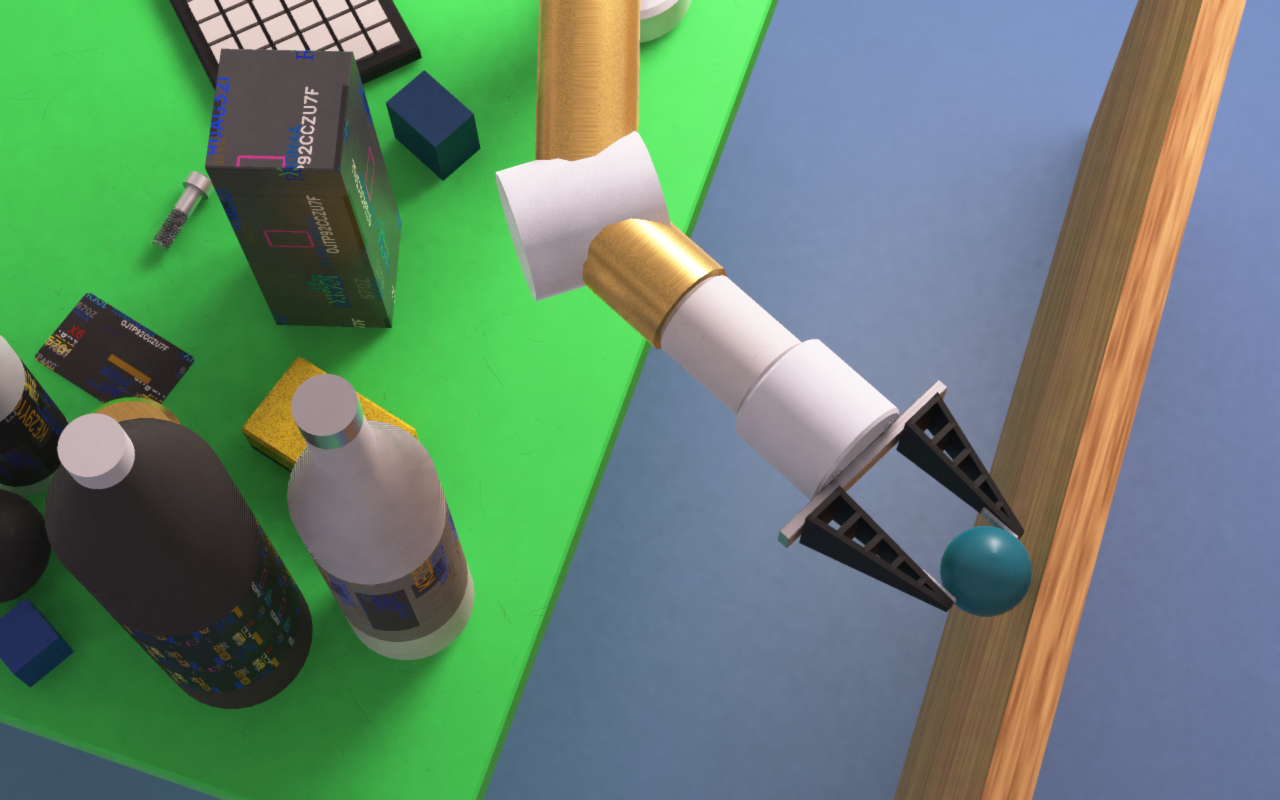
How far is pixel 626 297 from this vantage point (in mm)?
923

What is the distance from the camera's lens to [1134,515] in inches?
73.03

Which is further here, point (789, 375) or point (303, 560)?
point (303, 560)

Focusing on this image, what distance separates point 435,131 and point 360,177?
0.138 m

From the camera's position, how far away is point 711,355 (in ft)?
2.974

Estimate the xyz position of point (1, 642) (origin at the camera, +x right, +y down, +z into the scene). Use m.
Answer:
(-0.363, 0.138, 1.140)

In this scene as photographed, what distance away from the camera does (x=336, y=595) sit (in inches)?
42.45

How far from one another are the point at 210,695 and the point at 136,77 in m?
0.431

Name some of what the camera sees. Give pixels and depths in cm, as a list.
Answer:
- card (113, 354): 124.0 cm
- box (306, 185): 107.3 cm

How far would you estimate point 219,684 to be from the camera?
110.3cm

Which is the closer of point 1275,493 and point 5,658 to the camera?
point 5,658

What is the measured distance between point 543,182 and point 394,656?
354mm

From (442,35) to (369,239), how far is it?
22.7 centimetres

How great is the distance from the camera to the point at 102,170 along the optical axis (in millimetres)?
1290

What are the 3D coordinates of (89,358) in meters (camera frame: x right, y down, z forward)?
(-0.340, -0.026, 1.239)

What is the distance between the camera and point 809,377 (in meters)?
0.888

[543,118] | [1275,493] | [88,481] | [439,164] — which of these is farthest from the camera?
[1275,493]

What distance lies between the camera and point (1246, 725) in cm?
177.9
